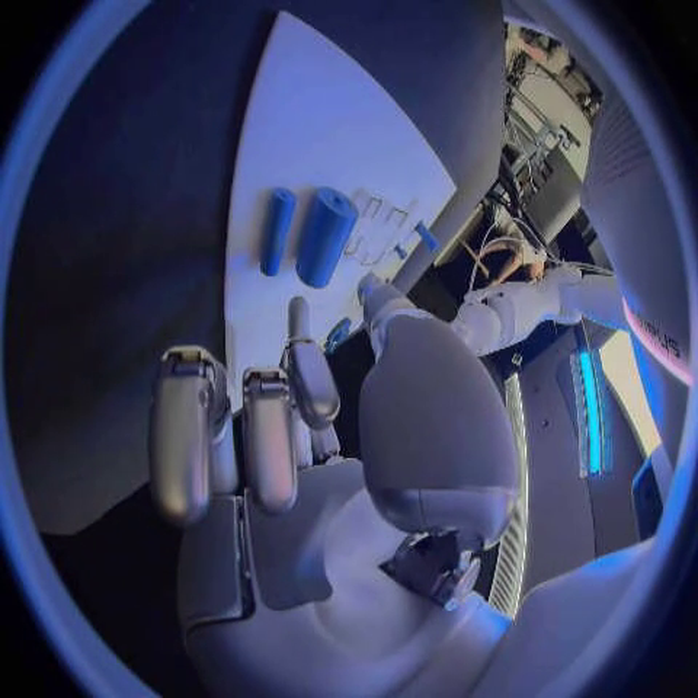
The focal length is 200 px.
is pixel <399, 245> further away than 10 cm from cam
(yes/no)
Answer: Yes.
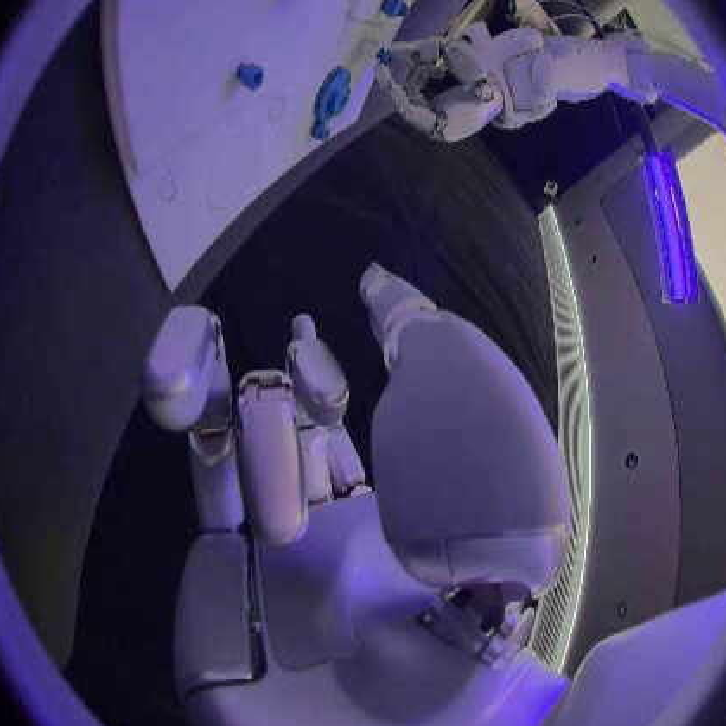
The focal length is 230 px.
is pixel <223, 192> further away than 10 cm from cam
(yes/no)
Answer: Yes.
